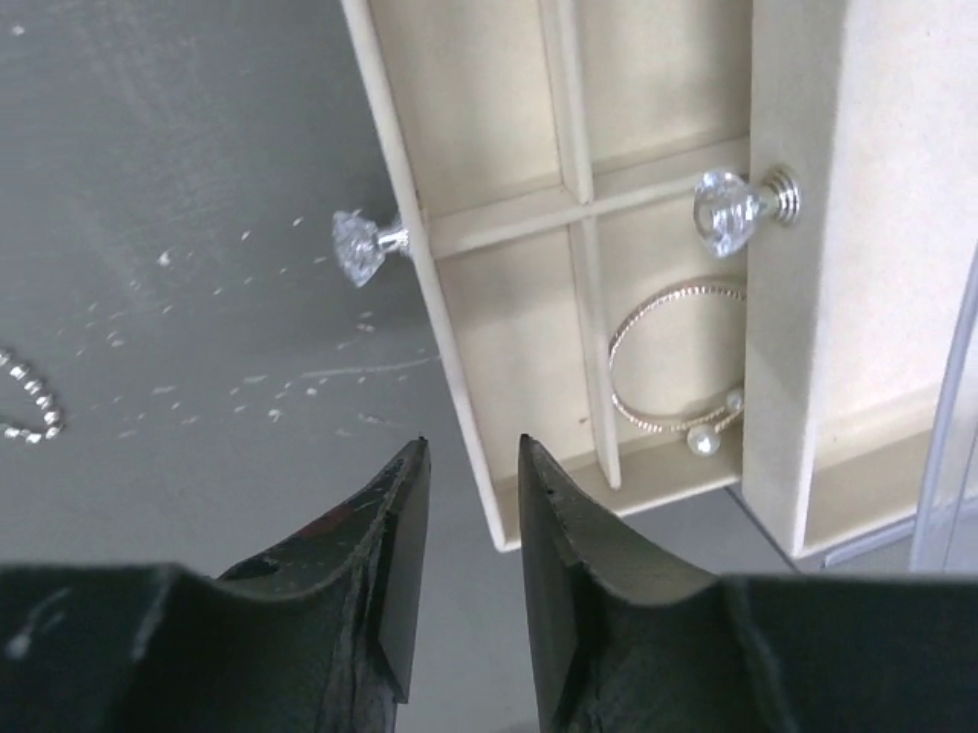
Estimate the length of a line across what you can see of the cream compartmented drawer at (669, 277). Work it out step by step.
Real size ≈ 15.0 cm
Edge pixels: (419, 277), (961, 277)
Apparent size = 961 - 419 = 542 px
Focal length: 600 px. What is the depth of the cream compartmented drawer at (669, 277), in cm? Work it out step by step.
Distance from the camera = focal length * real size / apparent size = 600 * 15.0 / 542 = 16.6 cm
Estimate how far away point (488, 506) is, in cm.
19.5
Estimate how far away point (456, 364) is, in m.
0.168
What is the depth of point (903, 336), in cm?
17.4
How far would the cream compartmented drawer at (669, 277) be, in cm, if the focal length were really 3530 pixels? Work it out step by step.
Distance from the camera = focal length * real size / apparent size = 3530 * 15.0 / 542 = 97.7 cm
